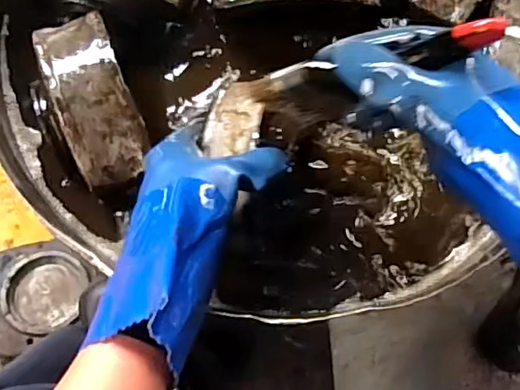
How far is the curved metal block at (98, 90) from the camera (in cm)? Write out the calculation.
Edges: (60, 26), (124, 185)
Actual span ≈ 15.2 cm
Span in pixels = √((124 - 60)² + (185 - 26)²) = 171 px
Focal length ≈ 560 px
Distance from the camera = focal length · actual span / span in pixels = 560 · 15.2 / 171 = 49.8 cm
